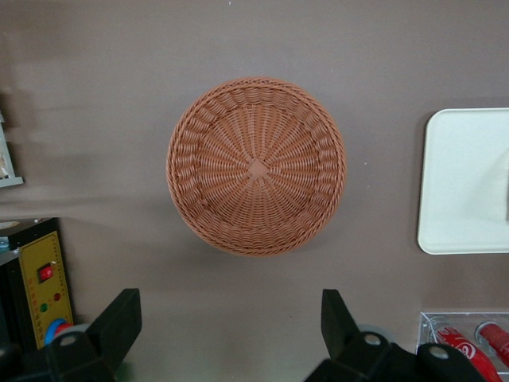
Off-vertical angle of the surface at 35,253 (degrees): 0
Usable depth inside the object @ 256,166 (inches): 1.7
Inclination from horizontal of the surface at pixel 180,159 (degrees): 58
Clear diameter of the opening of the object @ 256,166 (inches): 10.8
